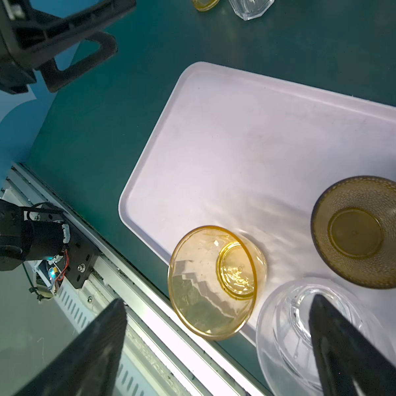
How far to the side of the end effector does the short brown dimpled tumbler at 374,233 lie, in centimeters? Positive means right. +16.1
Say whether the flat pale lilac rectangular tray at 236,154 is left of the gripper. No
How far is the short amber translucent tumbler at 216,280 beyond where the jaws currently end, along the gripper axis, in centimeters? 12.5
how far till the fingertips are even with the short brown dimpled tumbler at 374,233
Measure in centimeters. 11.1
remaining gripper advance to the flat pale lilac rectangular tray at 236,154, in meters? 0.226
